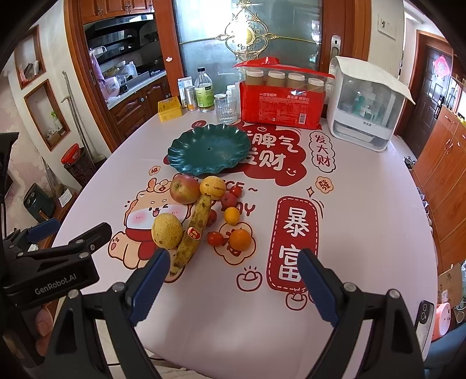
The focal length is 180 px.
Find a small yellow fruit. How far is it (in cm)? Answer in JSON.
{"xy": [212, 186], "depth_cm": 36.1}
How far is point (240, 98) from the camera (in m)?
0.544
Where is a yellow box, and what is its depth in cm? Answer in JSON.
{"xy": [170, 107], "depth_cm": 65.9}
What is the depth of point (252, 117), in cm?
57.5
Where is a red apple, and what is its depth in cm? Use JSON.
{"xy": [185, 191], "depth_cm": 35.5}
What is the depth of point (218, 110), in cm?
56.7
